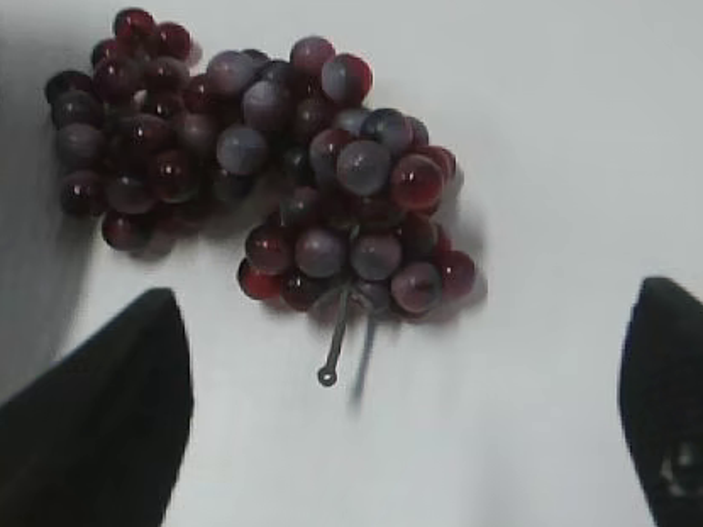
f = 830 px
Please estimate how far the spot at pixel x=681, y=431 lies from the spot at pixel x=487, y=85.
Options: 54.9 cm | 26.5 cm | 12.8 cm
26.5 cm
I need to know which of the spot at pixel x=163, y=355 and the spot at pixel x=487, y=85 is farther from the camera.
Options: the spot at pixel x=487, y=85 | the spot at pixel x=163, y=355
the spot at pixel x=487, y=85
So how far away from us is the spot at pixel x=536, y=207 in this picture?
Options: 53.9 cm | 11.6 cm | 32.3 cm | 19.4 cm
32.3 cm
How long would a straight line from the spot at pixel x=536, y=207 to the spot at pixel x=210, y=133 be?
Options: 32.7 cm | 20.4 cm | 12.8 cm
12.8 cm
what's the real distance the spot at pixel x=671, y=163 to the spot at pixel x=163, y=355
Options: 26.7 cm | 70.5 cm | 43.4 cm | 16.4 cm
26.7 cm
Can you tell how far the spot at pixel x=681, y=431 is from the camera?
Options: 5.3 cm | 10.0 cm
10.0 cm
